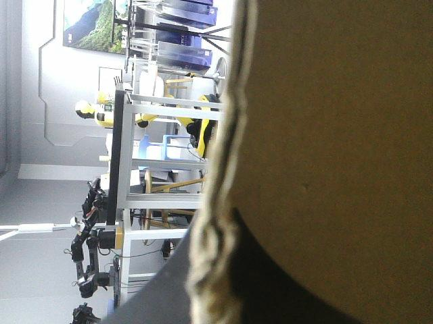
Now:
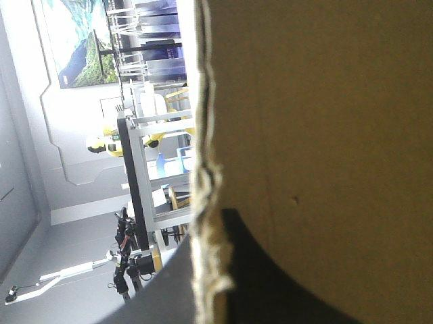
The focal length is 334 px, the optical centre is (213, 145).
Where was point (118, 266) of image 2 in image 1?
[79, 234]
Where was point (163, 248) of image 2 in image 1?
[128, 227]
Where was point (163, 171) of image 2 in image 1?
[144, 153]
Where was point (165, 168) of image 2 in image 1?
[147, 150]
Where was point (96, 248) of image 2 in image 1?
[59, 211]
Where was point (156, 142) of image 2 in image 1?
[146, 123]
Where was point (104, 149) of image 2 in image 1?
[92, 116]
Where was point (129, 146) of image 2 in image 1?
[121, 120]
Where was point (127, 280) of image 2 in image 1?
[84, 250]
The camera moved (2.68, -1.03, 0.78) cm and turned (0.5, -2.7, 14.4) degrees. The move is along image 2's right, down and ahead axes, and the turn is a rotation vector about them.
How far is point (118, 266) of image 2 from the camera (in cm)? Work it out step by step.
In image 1: (79, 234)
Lens distortion: small
Corrected for the turn = (79, 234) rotated by (-0.5, 2.7, -14.4) degrees = (123, 264)
Shift in x = 123 - 118 = 5 px, too small to triangulate
Depth ≈ 194.4 cm
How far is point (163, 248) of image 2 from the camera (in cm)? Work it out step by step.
In image 1: (128, 227)
Lens distortion: small
Corrected for the turn = (128, 227) rotated by (-0.5, 2.7, -14.4) degrees = (167, 246)
Shift in x = 167 - 163 = 4 px, too small to triangulate
Depth ≈ 211.5 cm
